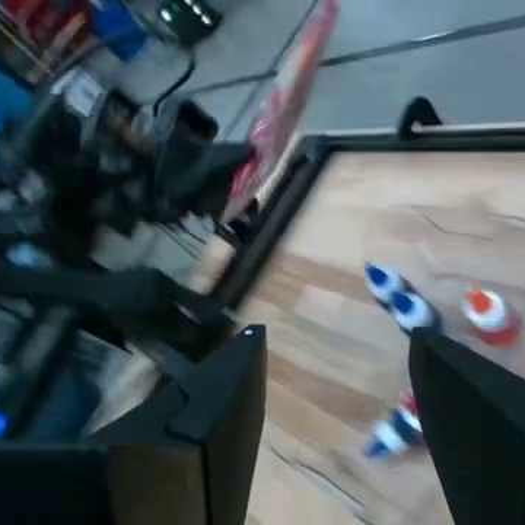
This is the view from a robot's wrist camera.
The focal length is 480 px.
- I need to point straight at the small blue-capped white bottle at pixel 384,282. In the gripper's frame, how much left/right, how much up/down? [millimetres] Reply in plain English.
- The in-plane displacement from the gripper axis to the small blue-capped white bottle at pixel 384,282 amounts to 68 millimetres right and 110 millimetres down.
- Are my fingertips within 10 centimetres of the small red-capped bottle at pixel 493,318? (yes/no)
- no
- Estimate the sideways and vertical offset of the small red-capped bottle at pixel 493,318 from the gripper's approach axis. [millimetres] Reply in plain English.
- The sideways and vertical offset from the gripper's axis to the small red-capped bottle at pixel 493,318 is 135 millimetres right and 105 millimetres down.
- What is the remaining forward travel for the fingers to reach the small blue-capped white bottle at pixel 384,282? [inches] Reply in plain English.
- Along the tool axis, the small blue-capped white bottle at pixel 384,282 sits beyond the tool tip by 11.8 inches.
